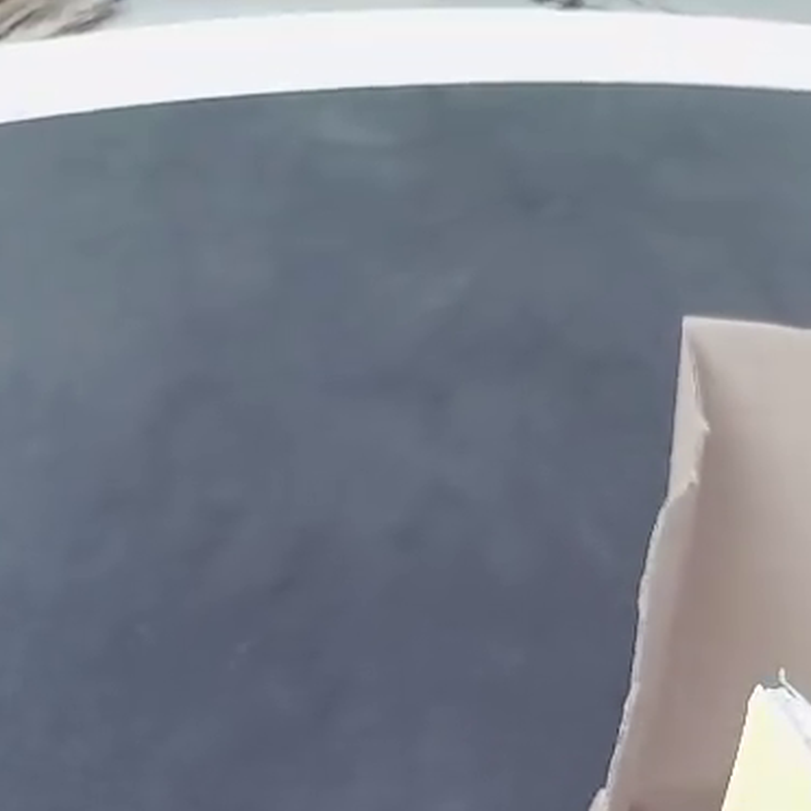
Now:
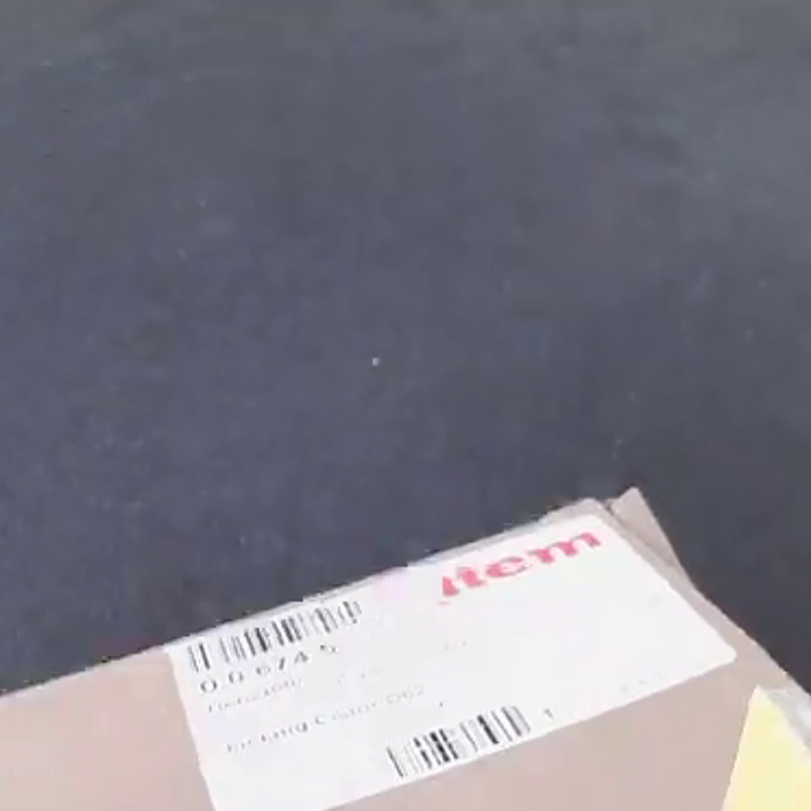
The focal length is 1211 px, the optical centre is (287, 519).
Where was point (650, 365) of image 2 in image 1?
out of view
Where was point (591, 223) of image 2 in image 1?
out of view
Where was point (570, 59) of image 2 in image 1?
out of view
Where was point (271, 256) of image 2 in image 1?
out of view
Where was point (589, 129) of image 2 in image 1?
out of view
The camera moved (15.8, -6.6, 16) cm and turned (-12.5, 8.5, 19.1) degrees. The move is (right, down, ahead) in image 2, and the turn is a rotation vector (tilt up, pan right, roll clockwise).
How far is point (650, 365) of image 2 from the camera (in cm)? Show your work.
Match in image 1: out of view, so can't triangulate
Depth: about 30.4 cm
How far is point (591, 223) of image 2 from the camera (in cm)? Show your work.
Match in image 1: out of view, so can't triangulate
Depth: about 33.3 cm
